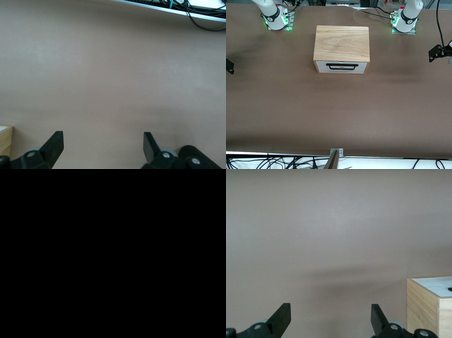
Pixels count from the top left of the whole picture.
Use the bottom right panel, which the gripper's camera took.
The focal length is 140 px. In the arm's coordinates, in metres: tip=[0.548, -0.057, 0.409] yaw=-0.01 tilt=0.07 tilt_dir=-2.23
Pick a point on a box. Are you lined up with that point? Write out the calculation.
Box: pixel (423, 304)
Going straight down, the gripper lands at: (341, 255)
Offset right in the picture ≈ 0.280 m
Offset up in the picture ≈ -0.150 m
Picture right, in the arm's axes = (cos(yaw), sin(yaw)) = (cos(-0.01), sin(-0.01)) = (1.000, -0.010)
Picture up, in the arm's axes = (-sin(yaw), cos(yaw)) = (0.010, 1.000)
Move = offset right × picture right + offset up × picture up = 0.280 × (1.000, -0.010) + (-0.150) × (0.010, 1.000) = (0.279, -0.153) m
New position = tip + move = (0.548, -0.057) + (0.279, -0.153) = (0.827, -0.210) m
Length of the move = √(0.279² + (-0.153)²) = 0.318 m
Lined up (within 0.02 m)? 0.318 ≥ 0.02, so no
